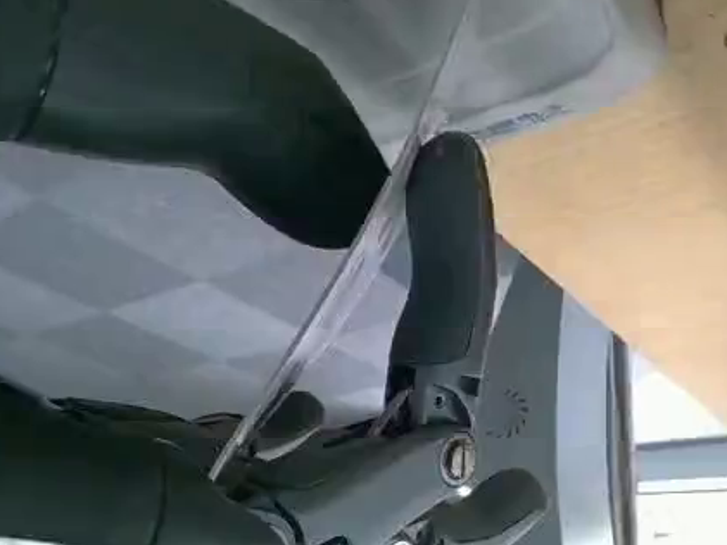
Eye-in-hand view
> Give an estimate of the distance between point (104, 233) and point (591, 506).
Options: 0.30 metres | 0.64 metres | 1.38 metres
1.38 metres
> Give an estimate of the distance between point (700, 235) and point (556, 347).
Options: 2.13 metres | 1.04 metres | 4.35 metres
1.04 metres
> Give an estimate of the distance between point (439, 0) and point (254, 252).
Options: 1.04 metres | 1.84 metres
1.84 metres
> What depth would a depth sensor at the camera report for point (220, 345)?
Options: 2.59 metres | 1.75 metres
2.59 metres
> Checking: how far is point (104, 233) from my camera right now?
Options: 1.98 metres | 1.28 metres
1.98 metres
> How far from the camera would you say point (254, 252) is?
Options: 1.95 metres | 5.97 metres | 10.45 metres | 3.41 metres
1.95 metres
